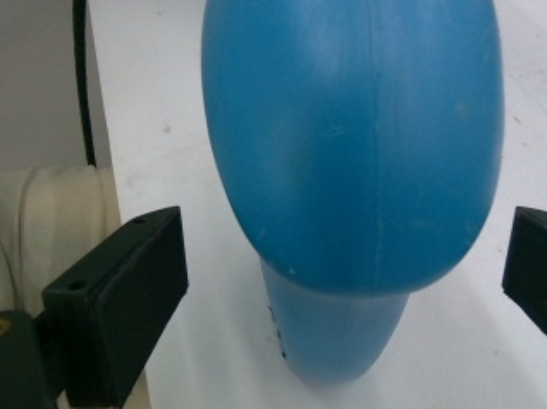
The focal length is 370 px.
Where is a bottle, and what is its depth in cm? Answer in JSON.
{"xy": [350, 143], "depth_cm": 4.9}
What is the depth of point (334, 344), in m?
0.109
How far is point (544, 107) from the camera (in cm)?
27.5
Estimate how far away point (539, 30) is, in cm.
32.1
